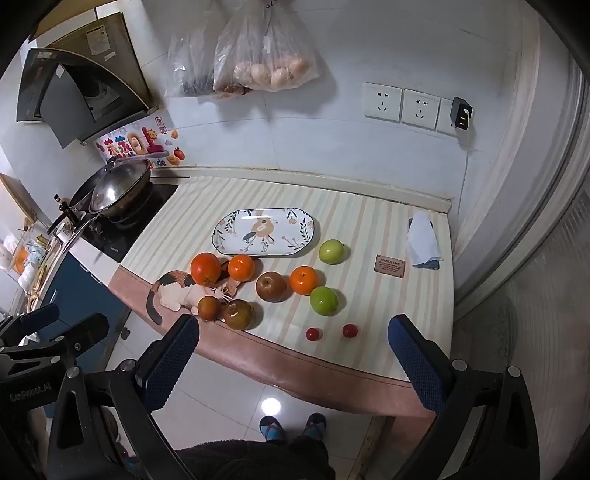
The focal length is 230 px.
Question: From the camera, how far is the spot at x=379, y=264 in centimeters?
Answer: 50.9

Question: What's the depth to the spot at x=132, y=290 in centimeters?
Answer: 55.9

Question: i need the depth for the spot at x=464, y=192
[centimeters]
Answer: 49.1

Question: For the spot at x=427, y=353 and the spot at x=437, y=306, which is farther from the camera?
Answer: spot at x=437, y=306

Question: What depth would a depth sensor at the camera report for the spot at x=464, y=146 in centimeters?
Answer: 39.7

